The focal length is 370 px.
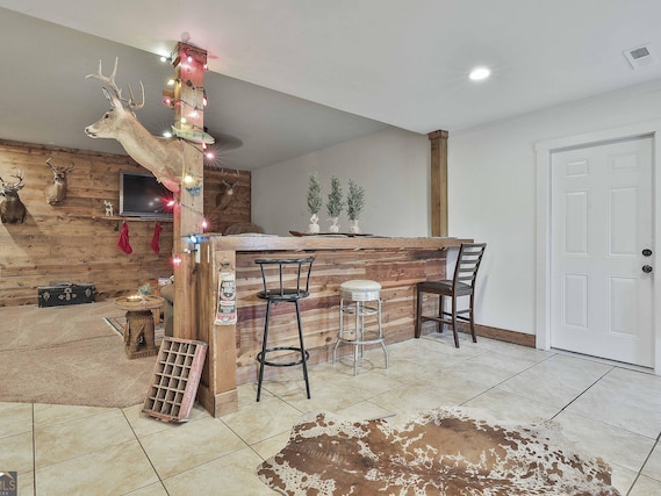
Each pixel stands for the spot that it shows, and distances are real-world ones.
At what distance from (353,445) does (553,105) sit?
3605 mm

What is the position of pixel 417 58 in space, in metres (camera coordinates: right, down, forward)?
(0.64, -1.40, 2.80)

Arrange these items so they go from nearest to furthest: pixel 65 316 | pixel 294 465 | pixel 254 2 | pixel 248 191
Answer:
pixel 294 465, pixel 254 2, pixel 65 316, pixel 248 191

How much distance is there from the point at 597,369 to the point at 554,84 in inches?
95.6

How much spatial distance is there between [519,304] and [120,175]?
20.4ft

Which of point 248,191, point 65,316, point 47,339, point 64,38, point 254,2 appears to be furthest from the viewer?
point 248,191

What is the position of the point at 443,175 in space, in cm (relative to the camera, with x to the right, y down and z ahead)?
(133, -86, 452)

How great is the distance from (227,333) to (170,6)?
194 cm

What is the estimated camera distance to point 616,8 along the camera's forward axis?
2.21 m

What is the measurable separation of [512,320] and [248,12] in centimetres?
372

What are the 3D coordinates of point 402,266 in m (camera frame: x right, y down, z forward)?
(0.75, 0.19, 3.97)

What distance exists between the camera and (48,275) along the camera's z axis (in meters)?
5.78

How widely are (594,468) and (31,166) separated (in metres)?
7.39

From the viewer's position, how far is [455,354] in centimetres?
357

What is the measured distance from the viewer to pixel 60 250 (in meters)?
5.89

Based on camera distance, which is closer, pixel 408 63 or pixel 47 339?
pixel 408 63

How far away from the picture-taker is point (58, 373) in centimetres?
287

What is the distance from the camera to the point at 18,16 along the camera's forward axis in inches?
96.6

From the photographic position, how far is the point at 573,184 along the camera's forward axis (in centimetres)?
368

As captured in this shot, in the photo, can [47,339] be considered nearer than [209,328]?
No

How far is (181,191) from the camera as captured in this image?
2.48 metres

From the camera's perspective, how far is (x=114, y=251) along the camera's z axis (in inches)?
250

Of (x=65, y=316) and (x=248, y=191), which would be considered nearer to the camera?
(x=65, y=316)
